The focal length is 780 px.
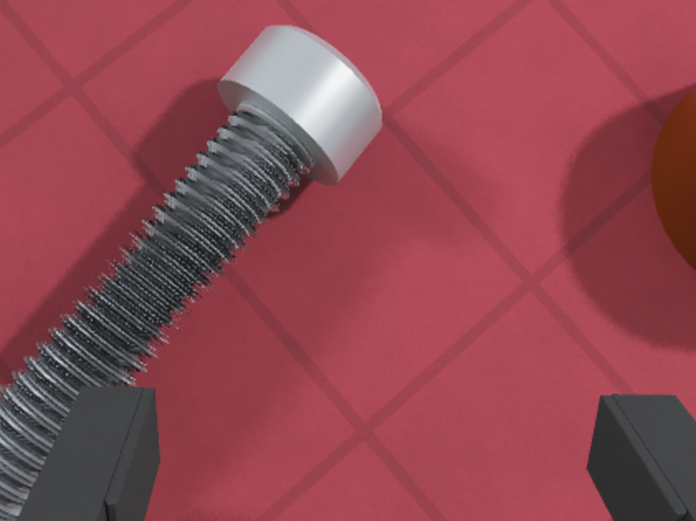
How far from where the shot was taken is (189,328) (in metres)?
0.163

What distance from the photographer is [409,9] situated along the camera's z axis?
0.589 ft

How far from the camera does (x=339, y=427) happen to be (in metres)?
0.165

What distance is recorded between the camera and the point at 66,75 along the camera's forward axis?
167 millimetres

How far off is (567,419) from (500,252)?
39 mm

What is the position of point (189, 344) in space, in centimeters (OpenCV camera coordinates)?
(-3.4, 1.8, 16.3)

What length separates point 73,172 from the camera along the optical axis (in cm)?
16.4

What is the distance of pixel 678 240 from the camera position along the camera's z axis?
0.582ft

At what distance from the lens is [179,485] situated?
0.158 m

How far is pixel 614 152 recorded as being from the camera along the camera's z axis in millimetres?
181

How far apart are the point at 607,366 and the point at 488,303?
0.029 metres

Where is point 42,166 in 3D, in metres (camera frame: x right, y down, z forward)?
(-0.066, -0.020, 0.164)
